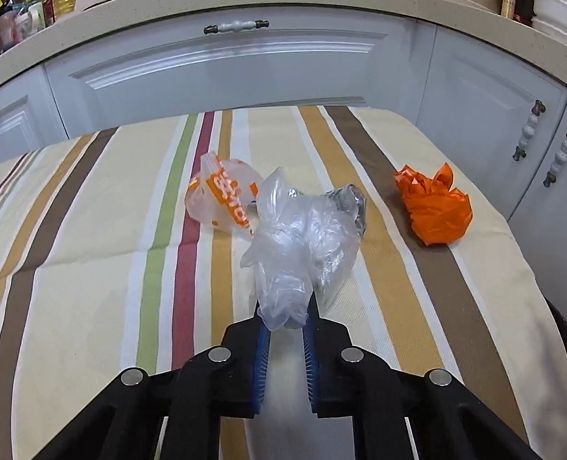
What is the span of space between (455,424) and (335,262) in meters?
0.087

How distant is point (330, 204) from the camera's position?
0.139m

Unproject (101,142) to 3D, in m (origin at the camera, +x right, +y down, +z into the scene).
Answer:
(-0.218, -0.105, 0.279)

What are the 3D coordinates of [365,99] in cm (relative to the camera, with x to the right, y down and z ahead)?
(19.6, -31.6, 62.0)

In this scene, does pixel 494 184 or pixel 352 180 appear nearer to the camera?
pixel 352 180

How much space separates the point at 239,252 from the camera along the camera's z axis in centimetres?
16.7

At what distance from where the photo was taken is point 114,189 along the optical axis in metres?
0.213

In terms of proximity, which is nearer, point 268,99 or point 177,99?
point 177,99

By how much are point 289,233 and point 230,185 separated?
0.057m

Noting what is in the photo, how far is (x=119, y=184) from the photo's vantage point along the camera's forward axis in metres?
0.217

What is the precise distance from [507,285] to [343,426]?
0.450 feet

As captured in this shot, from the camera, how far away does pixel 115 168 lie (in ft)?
0.773

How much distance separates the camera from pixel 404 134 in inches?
10.92

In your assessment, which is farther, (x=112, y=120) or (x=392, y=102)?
(x=392, y=102)

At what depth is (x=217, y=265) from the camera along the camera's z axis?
6.33 inches

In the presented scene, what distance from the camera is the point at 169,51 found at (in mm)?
423

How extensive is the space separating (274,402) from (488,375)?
112 mm

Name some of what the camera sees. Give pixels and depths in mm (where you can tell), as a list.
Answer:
- striped tablecloth (56,293): 141 mm
- crumpled clear plastic bag (301,242)
- crumpled orange bag (435,207): 154 mm
